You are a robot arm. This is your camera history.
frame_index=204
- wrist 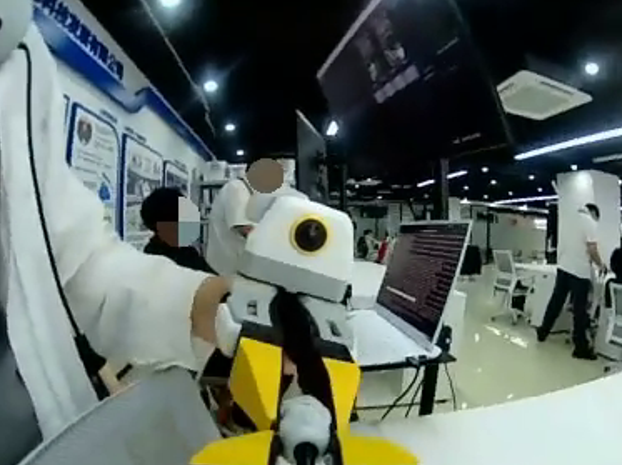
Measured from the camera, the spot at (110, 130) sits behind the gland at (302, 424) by 7.0 ft.
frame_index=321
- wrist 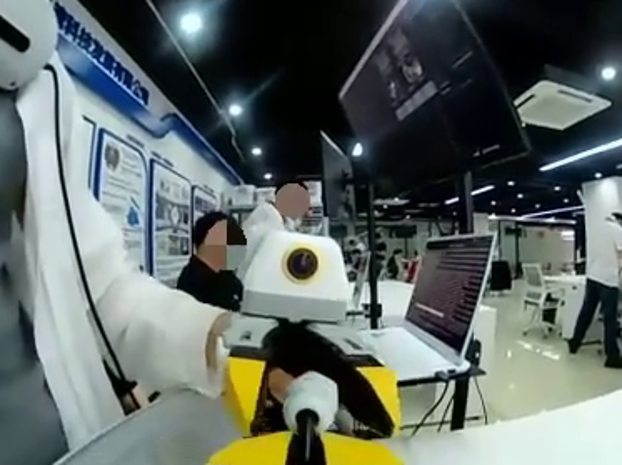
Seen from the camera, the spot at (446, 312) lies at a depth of 2.2 ft.
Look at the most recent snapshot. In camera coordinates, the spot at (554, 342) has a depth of 10.9 ft.
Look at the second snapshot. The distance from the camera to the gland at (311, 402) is 0.4 ft.
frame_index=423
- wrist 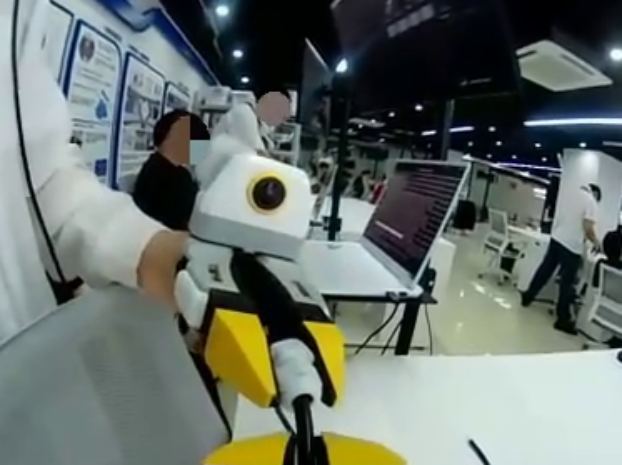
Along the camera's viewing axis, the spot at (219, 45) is 12.9 ft out.
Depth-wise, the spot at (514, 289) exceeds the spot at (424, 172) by 10.4 ft.
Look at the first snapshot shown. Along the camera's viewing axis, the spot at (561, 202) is 15.6 ft out.
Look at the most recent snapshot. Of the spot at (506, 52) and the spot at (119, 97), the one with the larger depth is the spot at (119, 97).
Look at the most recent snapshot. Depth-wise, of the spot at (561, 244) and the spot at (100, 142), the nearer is the spot at (100, 142).
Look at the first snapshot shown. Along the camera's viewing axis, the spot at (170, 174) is 11.4 ft out.
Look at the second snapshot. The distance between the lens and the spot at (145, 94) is 8.5 ft.
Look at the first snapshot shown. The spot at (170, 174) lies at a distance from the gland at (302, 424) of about 12.2 ft.
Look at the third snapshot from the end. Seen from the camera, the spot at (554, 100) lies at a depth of 8.9 ft.
